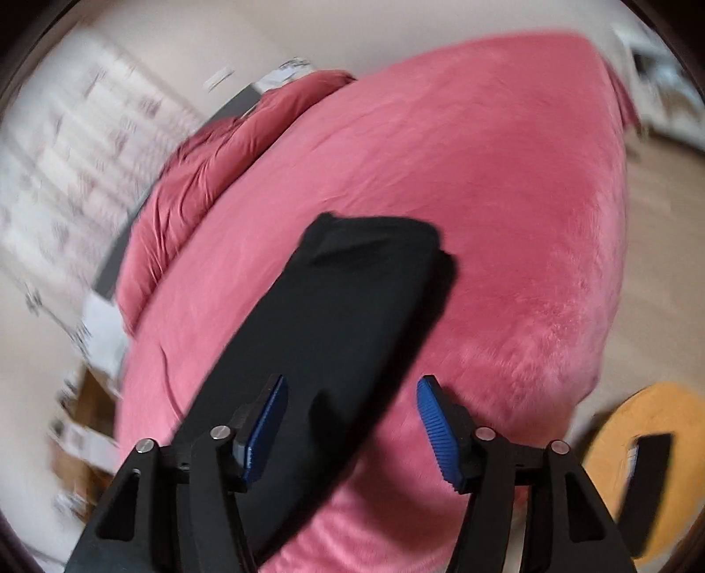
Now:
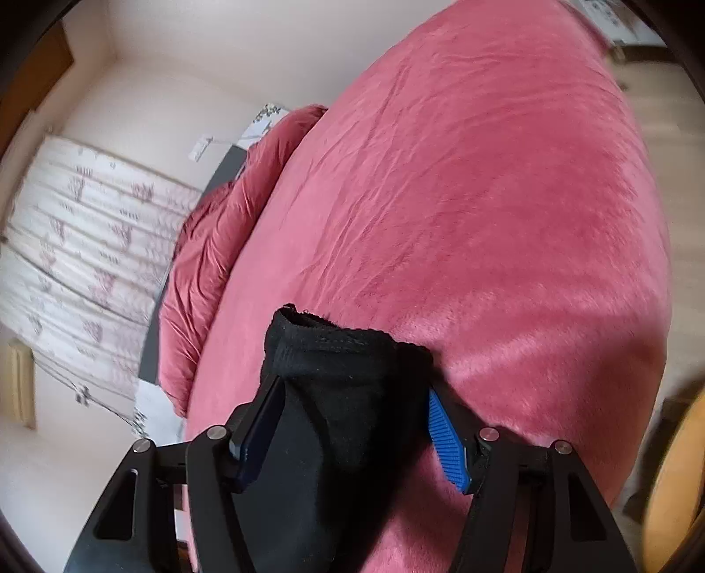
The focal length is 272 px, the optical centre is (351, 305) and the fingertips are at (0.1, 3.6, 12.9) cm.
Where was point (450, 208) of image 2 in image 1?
[478, 182]
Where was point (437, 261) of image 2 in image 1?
[465, 208]
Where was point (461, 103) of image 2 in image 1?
[499, 119]
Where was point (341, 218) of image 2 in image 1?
[371, 168]
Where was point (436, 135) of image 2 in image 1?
[473, 133]
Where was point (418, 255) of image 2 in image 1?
[448, 202]
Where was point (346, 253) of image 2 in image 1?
[376, 193]
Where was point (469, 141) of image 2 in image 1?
[500, 145]
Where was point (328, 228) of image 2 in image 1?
[356, 173]
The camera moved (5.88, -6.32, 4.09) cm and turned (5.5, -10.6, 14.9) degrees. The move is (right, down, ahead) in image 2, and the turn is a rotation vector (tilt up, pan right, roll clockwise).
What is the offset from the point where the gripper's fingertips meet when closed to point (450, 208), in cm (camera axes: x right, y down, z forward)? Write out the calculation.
In image 1: (478, 182)
Lens distortion: too large to triangulate
Depth ≈ 16.7 cm
Right of the camera ≈ 6.7 cm
Down from the camera ≈ -6.6 cm
From the fingertips = (right, down, depth) − fingertips = (6.7, -6.6, 16.7) − (0.1, 3.6, 12.9) = (6.6, -10.2, 3.8) cm
Between the fingers? no
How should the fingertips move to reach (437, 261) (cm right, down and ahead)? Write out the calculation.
In image 1: (465, 208)
Lens distortion: too large to triangulate
Depth ≈ 16.2 cm
Right of the camera ≈ 5.4 cm
Down from the camera ≈ -2.8 cm
From the fingertips = (right, down, depth) − fingertips = (5.4, -2.8, 16.2) − (0.1, 3.6, 12.9) = (5.3, -6.4, 3.3) cm
Between the fingers? no
